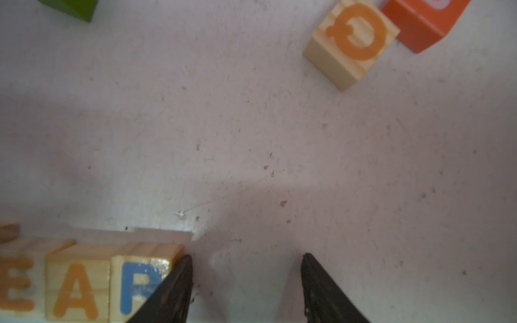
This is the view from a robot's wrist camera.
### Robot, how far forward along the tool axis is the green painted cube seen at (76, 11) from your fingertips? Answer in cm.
5.2

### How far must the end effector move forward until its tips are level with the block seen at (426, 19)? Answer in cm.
4.3

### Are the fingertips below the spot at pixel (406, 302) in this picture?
no

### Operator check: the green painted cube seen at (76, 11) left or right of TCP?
left

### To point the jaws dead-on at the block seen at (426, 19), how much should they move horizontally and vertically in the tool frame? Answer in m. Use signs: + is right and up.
(0.083, 0.106)

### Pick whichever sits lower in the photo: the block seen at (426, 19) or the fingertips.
the fingertips

